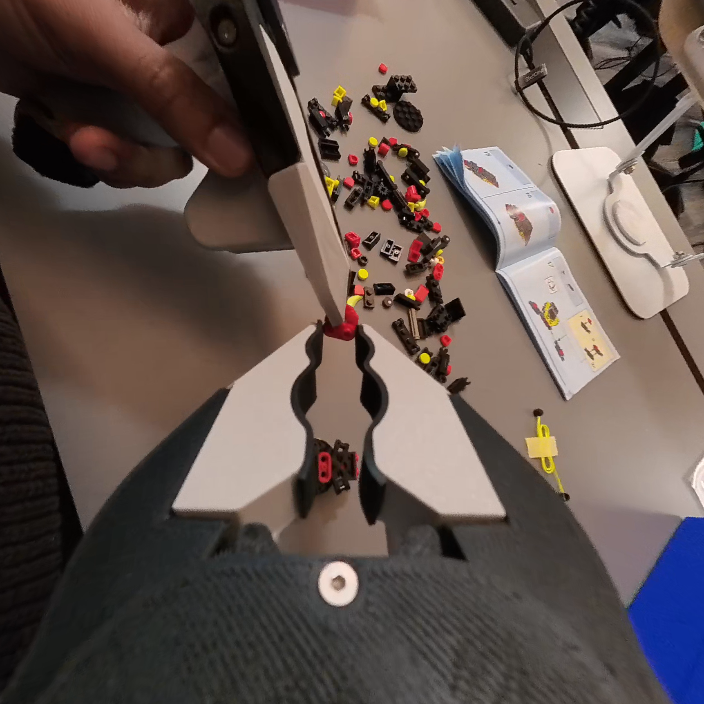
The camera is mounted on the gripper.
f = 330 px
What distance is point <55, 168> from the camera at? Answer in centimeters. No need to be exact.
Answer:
14 cm
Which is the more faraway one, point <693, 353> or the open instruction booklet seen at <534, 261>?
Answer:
point <693, 353>
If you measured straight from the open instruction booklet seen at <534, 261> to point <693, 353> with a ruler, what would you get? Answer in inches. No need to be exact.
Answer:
11 in
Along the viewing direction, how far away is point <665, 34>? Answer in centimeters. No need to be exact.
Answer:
30 cm
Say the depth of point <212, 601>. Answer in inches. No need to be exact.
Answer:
2 in
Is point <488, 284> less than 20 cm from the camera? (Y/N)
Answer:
N
